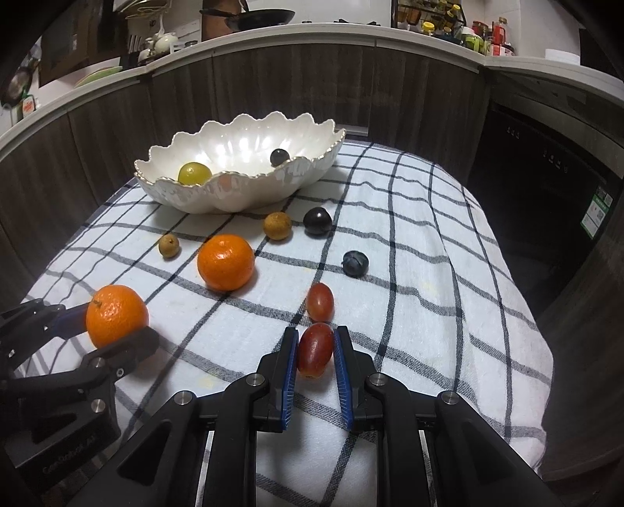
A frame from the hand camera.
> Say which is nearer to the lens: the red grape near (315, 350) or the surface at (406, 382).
red grape near (315, 350)
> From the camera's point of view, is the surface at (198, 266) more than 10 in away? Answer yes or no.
no
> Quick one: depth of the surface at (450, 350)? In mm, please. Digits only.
133
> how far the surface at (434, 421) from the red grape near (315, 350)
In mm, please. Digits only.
61
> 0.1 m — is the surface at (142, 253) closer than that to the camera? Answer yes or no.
no
